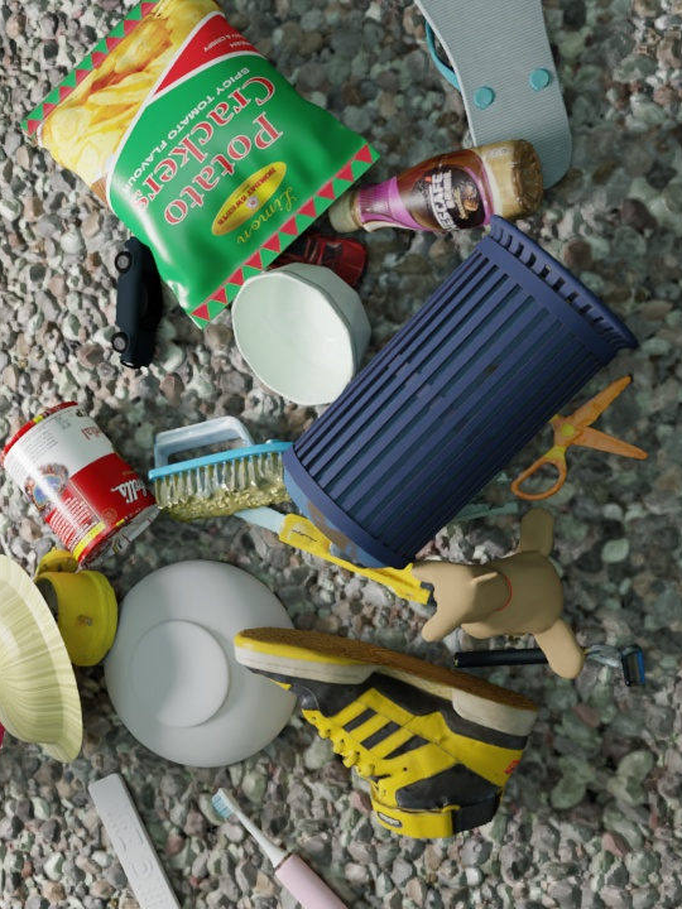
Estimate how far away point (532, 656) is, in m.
0.892
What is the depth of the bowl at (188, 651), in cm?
96.9
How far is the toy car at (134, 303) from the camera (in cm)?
99.3
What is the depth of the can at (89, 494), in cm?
98.8
